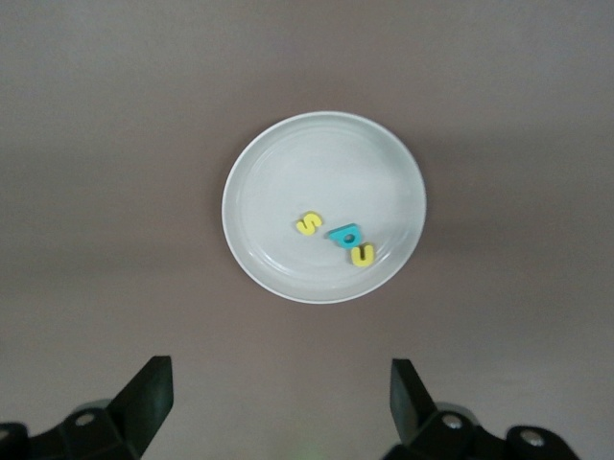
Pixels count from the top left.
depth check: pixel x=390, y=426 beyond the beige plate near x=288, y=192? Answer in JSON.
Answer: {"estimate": true}
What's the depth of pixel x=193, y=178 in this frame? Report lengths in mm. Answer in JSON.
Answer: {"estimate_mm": 366}
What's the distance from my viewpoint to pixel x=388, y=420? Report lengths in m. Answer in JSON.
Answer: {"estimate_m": 0.498}
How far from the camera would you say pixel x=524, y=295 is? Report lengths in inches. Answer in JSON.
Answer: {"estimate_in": 17.0}
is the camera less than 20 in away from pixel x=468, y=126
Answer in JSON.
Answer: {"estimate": true}
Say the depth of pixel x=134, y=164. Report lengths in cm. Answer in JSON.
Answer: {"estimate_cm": 35.9}
